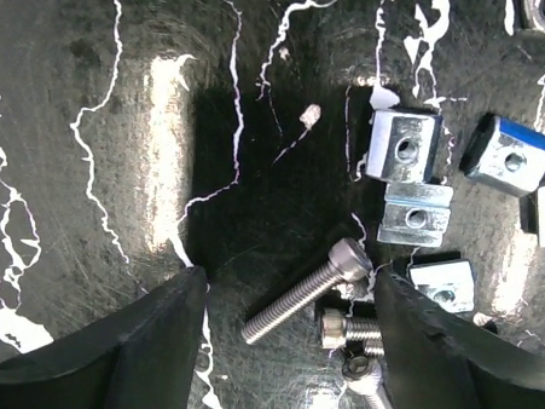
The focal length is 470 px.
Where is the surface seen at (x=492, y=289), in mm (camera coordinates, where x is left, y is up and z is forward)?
(-73, -28, 151)

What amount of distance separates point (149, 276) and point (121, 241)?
0.01m

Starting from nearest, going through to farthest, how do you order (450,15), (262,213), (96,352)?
(96,352), (450,15), (262,213)

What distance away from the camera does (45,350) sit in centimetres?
8.4

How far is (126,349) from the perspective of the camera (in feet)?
0.27

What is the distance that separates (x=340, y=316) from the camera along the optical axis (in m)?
0.15

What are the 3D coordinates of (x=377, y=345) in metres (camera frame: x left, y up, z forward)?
(-0.035, -0.047, 0.152)

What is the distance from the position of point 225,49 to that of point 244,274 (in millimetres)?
68

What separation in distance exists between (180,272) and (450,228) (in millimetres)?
84

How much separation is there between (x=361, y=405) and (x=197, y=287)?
81mm

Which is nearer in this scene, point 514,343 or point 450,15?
point 450,15

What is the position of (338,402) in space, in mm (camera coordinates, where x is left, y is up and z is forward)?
(-24, -72, 168)

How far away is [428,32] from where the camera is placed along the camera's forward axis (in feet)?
0.41

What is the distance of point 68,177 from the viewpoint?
5.62 inches

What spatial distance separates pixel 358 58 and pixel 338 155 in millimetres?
27

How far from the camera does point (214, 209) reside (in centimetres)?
14.5

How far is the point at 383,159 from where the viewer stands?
0.13 metres

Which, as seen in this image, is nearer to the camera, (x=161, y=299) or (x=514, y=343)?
(x=161, y=299)

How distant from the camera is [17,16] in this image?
5.06 inches

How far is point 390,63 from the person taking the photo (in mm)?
129

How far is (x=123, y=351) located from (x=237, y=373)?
9.0 cm

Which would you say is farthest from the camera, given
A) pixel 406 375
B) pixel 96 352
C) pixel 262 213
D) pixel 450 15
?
pixel 262 213

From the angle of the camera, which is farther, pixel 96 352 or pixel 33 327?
pixel 33 327
